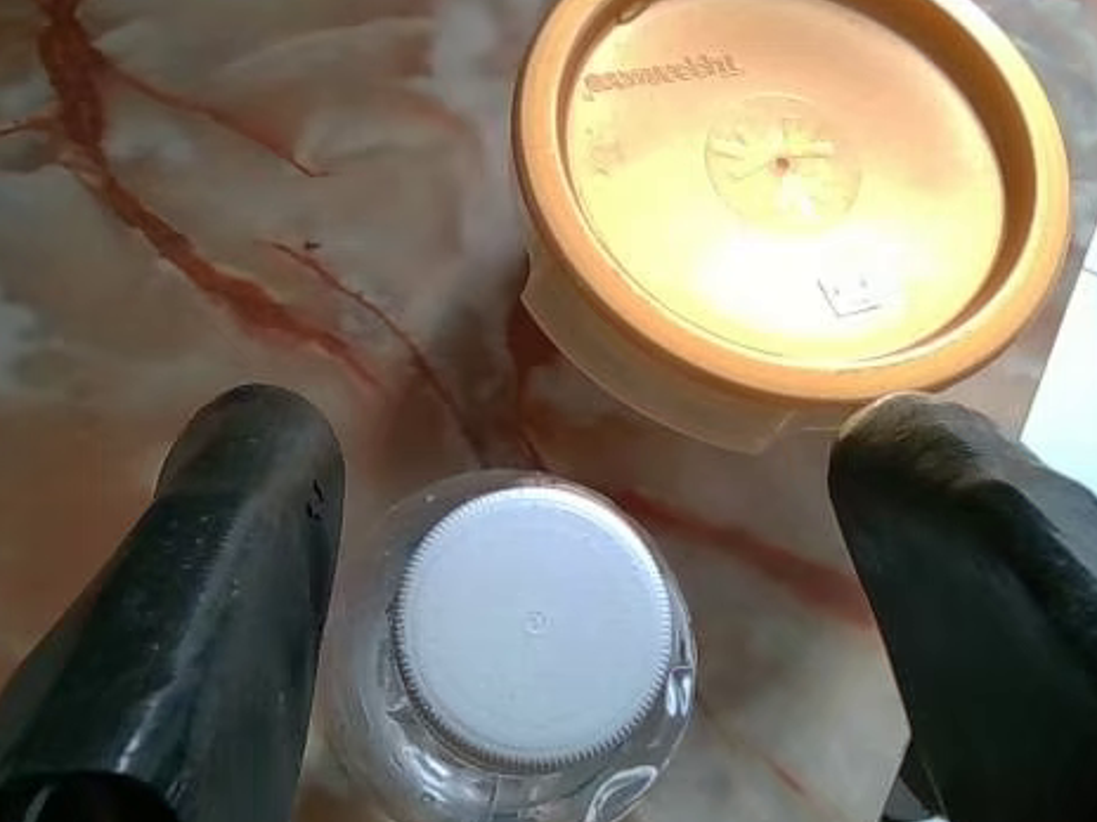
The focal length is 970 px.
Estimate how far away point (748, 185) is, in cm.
20.9
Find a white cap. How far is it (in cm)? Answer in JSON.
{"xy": [530, 615], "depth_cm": 9.3}
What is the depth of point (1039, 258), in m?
0.21
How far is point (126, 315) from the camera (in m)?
0.24
